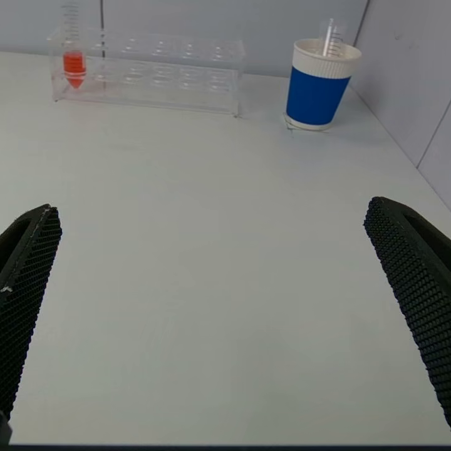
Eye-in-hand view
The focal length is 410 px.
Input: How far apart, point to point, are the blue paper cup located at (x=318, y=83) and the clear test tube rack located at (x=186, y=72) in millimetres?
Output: Approximately 211 millimeters.
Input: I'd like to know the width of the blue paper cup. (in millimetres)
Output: Close to 62 millimeters.
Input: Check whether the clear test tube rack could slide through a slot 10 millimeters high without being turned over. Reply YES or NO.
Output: NO
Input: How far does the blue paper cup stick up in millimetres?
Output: I'd say 90 millimeters.
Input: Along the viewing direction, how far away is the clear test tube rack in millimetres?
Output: Looks like 596 millimeters.
